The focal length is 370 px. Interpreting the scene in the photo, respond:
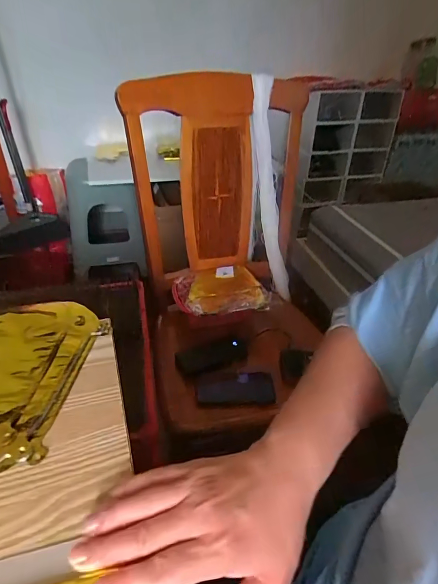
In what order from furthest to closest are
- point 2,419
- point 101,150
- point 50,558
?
point 101,150
point 2,419
point 50,558

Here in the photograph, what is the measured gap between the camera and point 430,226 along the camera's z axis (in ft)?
4.329

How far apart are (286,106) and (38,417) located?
3.553 feet

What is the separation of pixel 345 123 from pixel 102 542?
8.129 feet

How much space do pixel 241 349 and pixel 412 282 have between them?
0.624 metres

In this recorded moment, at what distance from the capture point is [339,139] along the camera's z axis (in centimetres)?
224.3

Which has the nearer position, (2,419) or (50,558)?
(50,558)

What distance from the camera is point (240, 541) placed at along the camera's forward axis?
23.4cm

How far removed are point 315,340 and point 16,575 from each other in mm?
766

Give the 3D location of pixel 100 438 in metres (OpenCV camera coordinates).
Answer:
(-0.103, 0.127, 0.326)

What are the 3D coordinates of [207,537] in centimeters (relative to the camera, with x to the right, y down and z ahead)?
(-0.7, 15.3, 23.3)

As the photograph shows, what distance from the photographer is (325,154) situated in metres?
2.183

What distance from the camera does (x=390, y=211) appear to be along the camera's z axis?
1.313 metres

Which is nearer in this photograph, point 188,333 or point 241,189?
point 188,333

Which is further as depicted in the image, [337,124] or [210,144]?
[337,124]

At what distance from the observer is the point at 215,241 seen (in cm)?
118.9

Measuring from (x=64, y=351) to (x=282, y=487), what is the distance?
0.877ft

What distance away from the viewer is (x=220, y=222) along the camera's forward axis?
115.7 cm

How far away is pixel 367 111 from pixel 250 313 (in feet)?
6.606

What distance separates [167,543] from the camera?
0.237 meters

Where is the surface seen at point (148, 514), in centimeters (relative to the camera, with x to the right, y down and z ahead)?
(-4.8, 15.0, 25.3)

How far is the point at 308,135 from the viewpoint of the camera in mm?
2010

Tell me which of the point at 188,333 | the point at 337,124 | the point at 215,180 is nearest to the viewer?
the point at 188,333
